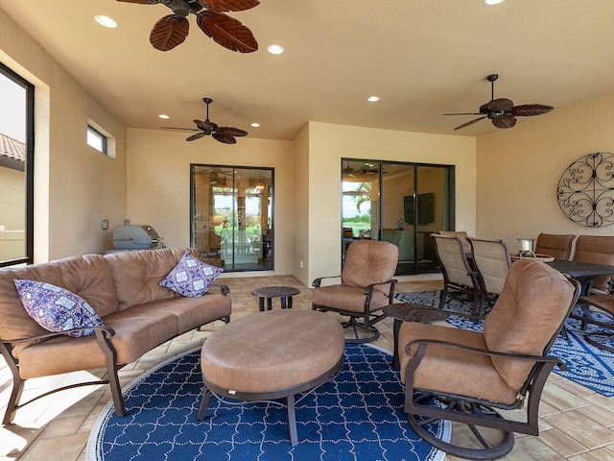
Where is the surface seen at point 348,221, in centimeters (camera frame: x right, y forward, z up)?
(86, 602, 19)

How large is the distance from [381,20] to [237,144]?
434 centimetres

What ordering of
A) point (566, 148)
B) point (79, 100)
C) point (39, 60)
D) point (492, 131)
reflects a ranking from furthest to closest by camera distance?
1. point (492, 131)
2. point (566, 148)
3. point (79, 100)
4. point (39, 60)

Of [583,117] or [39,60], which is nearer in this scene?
[39,60]

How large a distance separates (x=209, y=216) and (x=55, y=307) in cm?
493

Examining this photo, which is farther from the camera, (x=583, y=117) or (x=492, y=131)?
(x=492, y=131)

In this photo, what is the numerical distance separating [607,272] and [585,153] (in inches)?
104

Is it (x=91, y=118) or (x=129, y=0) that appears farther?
(x=91, y=118)

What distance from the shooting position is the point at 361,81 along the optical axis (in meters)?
3.89

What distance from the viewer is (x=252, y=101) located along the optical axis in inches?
180

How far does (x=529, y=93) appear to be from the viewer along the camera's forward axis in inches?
169

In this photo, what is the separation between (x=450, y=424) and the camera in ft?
5.85

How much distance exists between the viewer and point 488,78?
379 centimetres

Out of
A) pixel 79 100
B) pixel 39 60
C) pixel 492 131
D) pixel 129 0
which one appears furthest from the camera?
pixel 492 131

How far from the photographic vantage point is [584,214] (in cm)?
456

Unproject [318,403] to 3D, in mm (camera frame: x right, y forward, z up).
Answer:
(81, 1990, -1173)

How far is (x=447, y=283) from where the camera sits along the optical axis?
4180 mm

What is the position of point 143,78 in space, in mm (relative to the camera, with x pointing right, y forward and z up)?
(-2136, 3836, 1986)

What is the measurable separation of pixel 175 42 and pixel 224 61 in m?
1.26

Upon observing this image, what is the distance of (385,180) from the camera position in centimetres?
616

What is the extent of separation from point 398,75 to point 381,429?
381cm

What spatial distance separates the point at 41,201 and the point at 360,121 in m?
4.81

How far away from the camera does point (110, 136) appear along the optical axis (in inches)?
204
